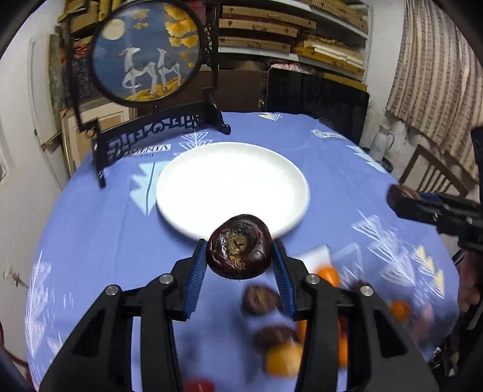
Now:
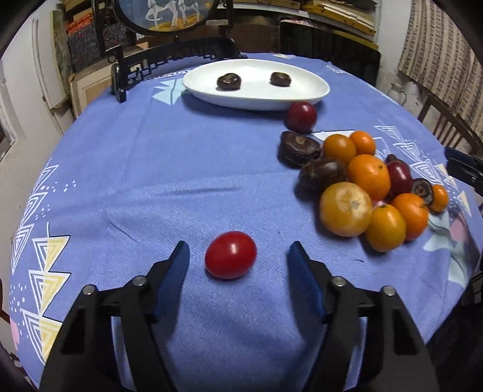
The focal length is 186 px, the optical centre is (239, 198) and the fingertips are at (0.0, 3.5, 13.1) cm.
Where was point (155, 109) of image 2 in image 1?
[132, 219]
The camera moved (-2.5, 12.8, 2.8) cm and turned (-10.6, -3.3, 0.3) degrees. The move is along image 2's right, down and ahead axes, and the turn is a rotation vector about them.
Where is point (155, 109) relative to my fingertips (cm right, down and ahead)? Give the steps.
Match in image 1: (132, 219)
Lens distortion: too large to triangulate
Estimated depth ≈ 25.7 cm
Right of the camera ≈ -13.7 cm
Down from the camera ≈ -14.6 cm
Offset = (right, down, depth) − fingertips = (-13.7, -14.6, 25.7) − (0.0, 3.5, 13.1) = (-13.7, -18.1, 12.6) cm
Between the fingers? no
